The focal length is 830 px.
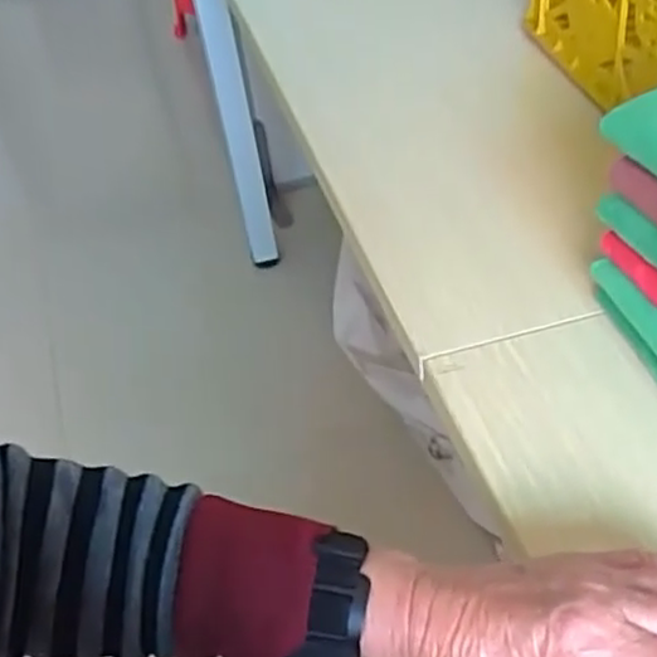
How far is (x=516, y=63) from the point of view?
4.009 feet

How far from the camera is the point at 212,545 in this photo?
377 millimetres

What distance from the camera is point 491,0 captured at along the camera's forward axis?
115.3 cm

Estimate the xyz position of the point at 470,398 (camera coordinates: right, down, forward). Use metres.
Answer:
(0.087, 0.044, 0.499)

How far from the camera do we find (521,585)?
0.345 meters

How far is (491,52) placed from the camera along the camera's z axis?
1.219 m

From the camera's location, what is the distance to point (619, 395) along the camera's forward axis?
47.3 centimetres

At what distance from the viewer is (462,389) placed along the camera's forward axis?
50.8cm

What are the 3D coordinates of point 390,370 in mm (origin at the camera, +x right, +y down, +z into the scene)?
(108, 75, 1399)

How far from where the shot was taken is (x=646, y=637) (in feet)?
1.027

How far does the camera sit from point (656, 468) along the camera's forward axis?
433 mm

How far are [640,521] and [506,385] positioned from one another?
0.128 metres

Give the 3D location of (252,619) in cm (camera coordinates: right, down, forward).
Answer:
(-3.4, 13.3, 37.3)
